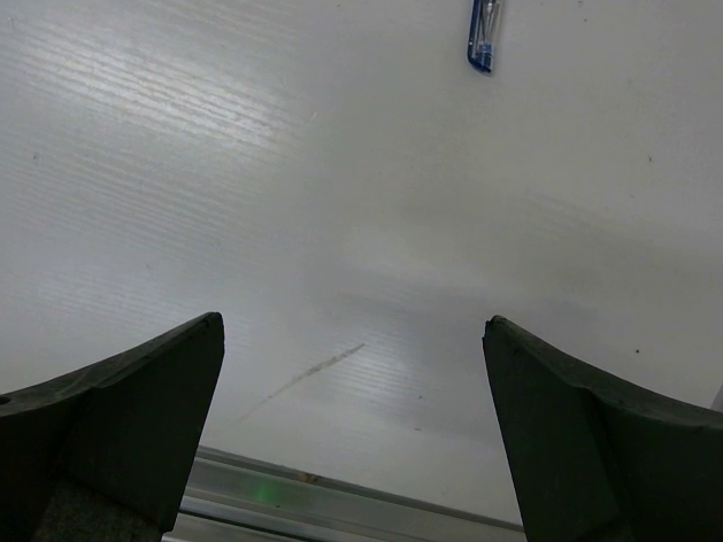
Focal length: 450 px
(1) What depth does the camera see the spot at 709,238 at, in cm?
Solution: 23.8 centimetres.
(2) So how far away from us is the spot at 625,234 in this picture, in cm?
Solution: 23.7 centimetres.
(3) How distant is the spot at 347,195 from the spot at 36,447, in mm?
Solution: 182 millimetres.
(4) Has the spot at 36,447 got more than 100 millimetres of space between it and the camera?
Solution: No.
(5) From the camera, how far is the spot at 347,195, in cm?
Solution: 23.3 centimetres.
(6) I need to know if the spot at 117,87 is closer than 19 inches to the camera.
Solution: Yes.
